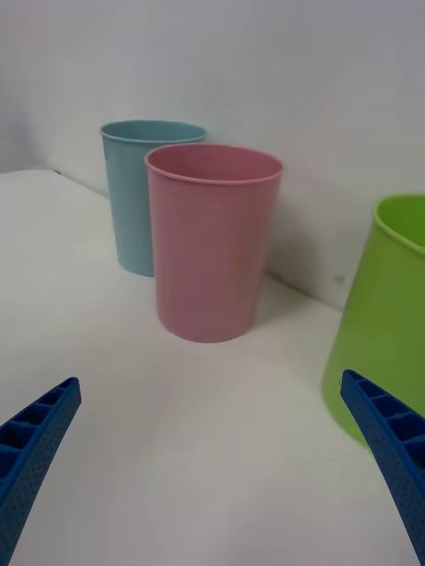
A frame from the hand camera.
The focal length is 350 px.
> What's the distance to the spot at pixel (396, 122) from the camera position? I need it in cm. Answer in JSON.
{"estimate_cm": 40.0}
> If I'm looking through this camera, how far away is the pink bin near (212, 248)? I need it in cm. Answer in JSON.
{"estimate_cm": 38.6}
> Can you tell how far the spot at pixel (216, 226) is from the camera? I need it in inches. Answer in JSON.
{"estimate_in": 14.5}
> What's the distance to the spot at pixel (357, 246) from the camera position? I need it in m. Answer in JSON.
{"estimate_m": 0.491}
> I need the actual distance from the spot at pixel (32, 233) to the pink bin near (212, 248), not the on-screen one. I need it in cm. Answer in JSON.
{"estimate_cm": 48.4}
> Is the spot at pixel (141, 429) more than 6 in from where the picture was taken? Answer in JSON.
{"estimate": true}
